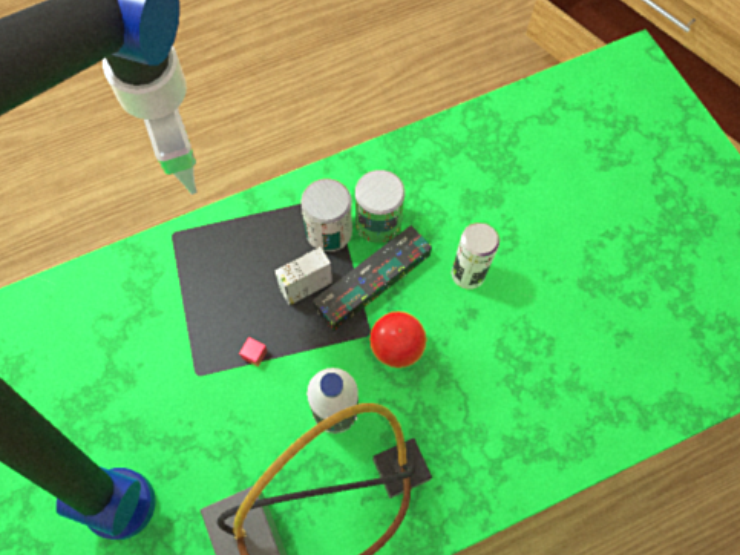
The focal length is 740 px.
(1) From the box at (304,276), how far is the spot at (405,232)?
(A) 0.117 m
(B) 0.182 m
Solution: B
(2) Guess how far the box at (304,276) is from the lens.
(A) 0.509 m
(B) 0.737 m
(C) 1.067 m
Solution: C
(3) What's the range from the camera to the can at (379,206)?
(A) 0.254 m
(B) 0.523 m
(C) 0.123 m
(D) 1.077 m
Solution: D
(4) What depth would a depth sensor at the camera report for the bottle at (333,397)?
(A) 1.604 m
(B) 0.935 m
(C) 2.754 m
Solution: B
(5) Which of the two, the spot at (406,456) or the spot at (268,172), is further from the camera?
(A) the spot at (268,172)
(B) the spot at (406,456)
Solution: A
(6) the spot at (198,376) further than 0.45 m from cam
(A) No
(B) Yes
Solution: B
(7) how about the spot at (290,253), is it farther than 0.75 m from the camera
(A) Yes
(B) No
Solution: A
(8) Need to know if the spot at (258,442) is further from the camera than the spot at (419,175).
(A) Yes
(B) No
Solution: B
